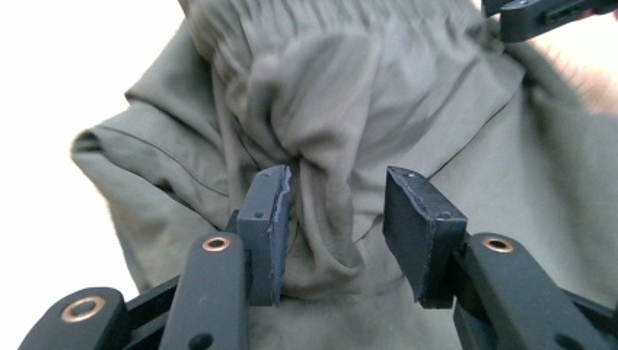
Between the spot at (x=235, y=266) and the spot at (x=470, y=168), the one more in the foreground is the spot at (x=235, y=266).
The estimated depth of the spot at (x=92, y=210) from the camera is 0.117 m.
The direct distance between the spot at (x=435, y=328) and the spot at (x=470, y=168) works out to 0.092 m.
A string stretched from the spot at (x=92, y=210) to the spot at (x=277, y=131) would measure 0.075 m.
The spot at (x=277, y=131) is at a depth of 0.123 m.
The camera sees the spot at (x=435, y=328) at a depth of 0.130 m.
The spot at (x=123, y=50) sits 0.176 m from the camera.
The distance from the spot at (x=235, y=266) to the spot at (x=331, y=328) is 0.071 m.
